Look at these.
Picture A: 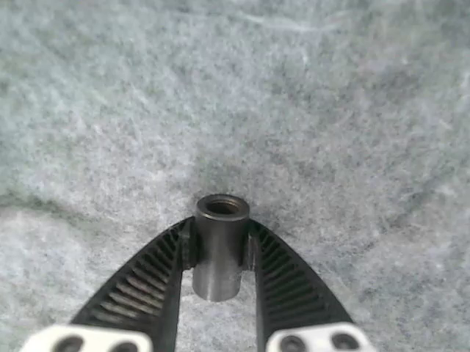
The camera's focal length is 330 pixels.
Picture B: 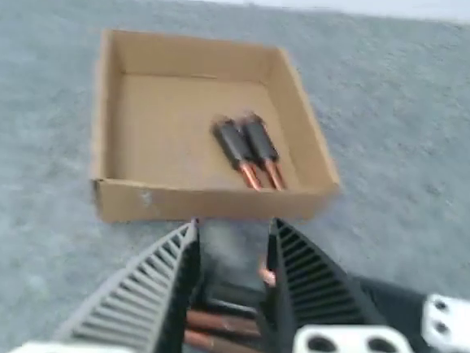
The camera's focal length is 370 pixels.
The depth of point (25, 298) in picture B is nineteen centimetres.
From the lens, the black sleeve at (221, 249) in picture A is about eleven centimetres away.
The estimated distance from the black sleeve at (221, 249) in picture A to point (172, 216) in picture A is two centimetres.
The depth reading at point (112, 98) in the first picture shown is ten centimetres.
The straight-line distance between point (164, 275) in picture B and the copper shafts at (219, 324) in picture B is ten centimetres.
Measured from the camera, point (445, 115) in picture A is ten centimetres away.
